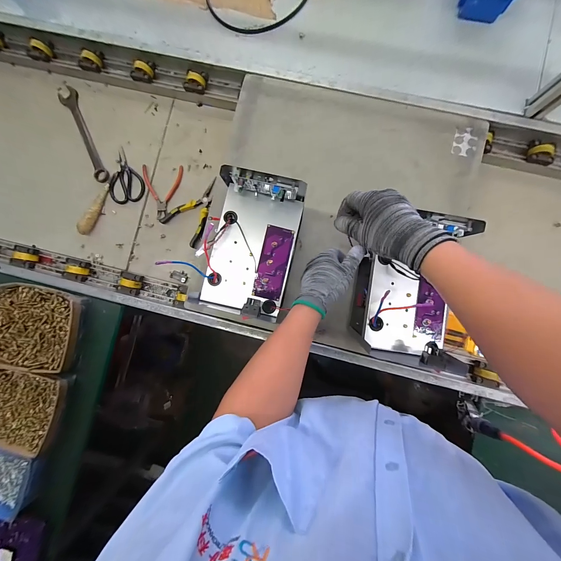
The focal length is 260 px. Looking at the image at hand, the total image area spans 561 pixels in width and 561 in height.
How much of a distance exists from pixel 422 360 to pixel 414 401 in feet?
2.066

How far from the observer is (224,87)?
0.697 meters

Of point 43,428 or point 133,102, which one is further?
point 133,102

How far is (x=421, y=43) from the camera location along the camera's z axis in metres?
0.609

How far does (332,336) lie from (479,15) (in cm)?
83.1

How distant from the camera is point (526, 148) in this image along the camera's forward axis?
633 mm

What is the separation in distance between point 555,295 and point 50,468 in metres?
0.929

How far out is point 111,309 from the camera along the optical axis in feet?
1.992

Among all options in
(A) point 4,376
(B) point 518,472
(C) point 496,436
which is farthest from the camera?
(A) point 4,376

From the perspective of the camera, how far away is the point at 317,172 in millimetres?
646

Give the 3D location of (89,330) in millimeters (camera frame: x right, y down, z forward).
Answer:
(-445, 116, 599)

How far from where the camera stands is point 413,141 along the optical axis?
1.967ft

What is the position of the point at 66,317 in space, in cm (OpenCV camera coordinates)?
(-47.4, 8.2, 56.7)

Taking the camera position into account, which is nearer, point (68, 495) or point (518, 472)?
point (518, 472)

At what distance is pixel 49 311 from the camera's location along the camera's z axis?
576 mm

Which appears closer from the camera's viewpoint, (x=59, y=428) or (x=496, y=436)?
(x=496, y=436)

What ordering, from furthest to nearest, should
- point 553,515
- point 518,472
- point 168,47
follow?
1. point 168,47
2. point 518,472
3. point 553,515

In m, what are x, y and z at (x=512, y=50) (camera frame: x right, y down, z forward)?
(0.550, -0.545, 0.609)

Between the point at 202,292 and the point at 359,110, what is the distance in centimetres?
56.2

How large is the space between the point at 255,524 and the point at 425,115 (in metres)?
0.797

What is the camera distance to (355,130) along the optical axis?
61.0 centimetres

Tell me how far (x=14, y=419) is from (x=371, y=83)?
44.31 inches

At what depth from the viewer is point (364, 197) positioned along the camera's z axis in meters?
0.339
